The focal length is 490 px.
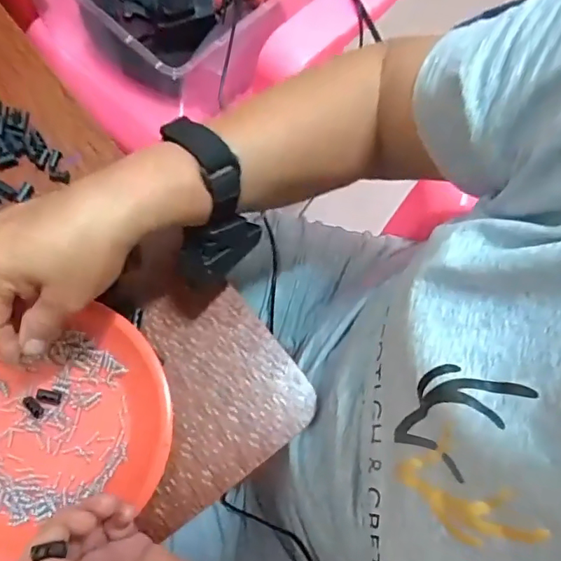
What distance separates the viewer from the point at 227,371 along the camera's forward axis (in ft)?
1.277

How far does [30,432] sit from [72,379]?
0.052m

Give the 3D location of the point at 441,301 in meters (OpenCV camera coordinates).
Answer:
(0.078, 0.014, 0.257)

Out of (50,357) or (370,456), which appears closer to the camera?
(370,456)

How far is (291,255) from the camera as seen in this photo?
1.671ft

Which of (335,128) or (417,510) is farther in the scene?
(335,128)

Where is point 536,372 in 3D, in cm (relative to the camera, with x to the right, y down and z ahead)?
(10.7, 4.2, 21.9)

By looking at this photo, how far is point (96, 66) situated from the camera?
716mm

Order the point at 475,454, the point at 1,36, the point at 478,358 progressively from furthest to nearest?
the point at 1,36, the point at 478,358, the point at 475,454

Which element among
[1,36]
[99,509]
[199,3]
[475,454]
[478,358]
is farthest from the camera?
[199,3]

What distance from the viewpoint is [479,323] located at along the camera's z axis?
9.58 inches

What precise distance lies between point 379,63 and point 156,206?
0.173 m

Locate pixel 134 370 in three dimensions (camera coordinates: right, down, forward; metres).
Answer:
(-0.112, 0.071, 0.363)

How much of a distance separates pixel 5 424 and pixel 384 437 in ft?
0.927

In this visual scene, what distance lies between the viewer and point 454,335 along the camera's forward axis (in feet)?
0.809

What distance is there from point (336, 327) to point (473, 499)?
0.224 metres

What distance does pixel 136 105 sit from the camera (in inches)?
28.71

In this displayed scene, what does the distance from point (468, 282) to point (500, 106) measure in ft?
0.283

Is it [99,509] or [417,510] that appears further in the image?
[99,509]

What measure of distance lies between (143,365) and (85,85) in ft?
1.651

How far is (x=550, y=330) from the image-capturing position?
223mm

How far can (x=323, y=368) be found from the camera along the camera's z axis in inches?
15.89

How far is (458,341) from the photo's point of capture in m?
0.244
